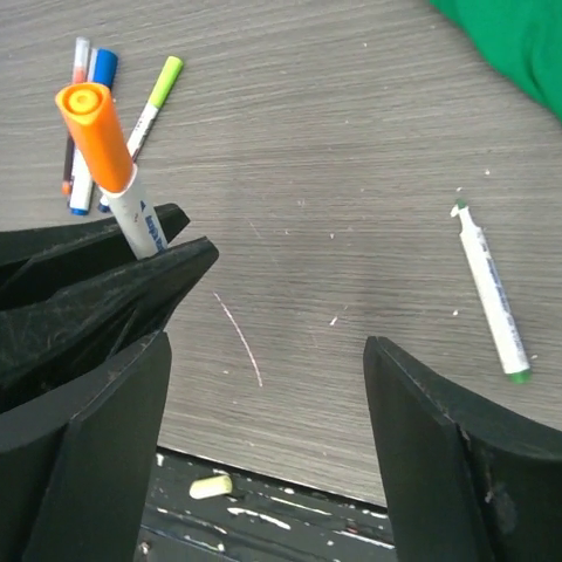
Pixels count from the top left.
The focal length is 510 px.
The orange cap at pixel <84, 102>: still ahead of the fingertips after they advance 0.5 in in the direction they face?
yes
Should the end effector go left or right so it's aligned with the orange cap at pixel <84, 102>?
left
